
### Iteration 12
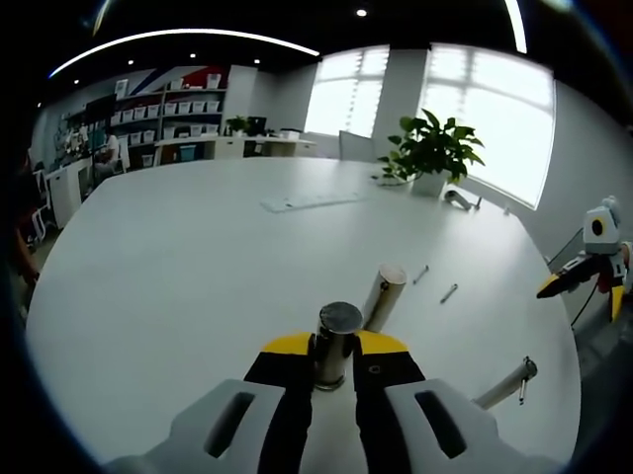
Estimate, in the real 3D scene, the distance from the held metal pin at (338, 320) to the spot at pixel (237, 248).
18.0 centimetres
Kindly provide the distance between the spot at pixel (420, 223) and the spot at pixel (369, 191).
21.7 centimetres

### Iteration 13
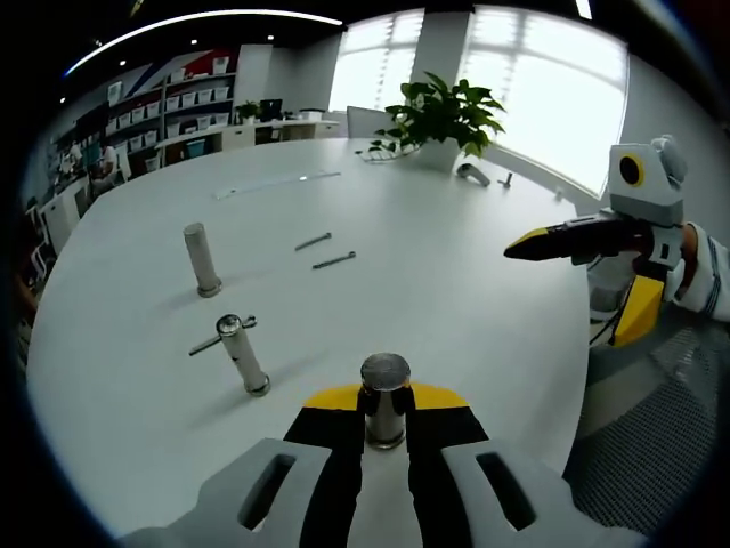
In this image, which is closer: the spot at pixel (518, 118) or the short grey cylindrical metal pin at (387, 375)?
the short grey cylindrical metal pin at (387, 375)
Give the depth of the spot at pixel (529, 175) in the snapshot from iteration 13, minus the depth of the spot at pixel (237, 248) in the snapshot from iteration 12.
162.2 centimetres
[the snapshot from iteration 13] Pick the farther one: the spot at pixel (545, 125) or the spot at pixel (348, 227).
the spot at pixel (545, 125)
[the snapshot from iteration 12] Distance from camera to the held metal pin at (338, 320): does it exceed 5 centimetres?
yes
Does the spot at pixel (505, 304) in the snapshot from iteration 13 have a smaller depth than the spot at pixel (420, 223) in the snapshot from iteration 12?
yes
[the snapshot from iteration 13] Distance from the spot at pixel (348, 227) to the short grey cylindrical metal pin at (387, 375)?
25.5 centimetres
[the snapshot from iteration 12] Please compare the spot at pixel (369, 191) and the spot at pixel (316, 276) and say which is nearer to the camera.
the spot at pixel (316, 276)
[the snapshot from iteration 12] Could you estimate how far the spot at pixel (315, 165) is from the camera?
84.9 centimetres
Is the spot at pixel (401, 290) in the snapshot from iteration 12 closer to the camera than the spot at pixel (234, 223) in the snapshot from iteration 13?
yes
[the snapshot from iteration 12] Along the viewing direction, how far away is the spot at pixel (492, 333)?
16.7 centimetres
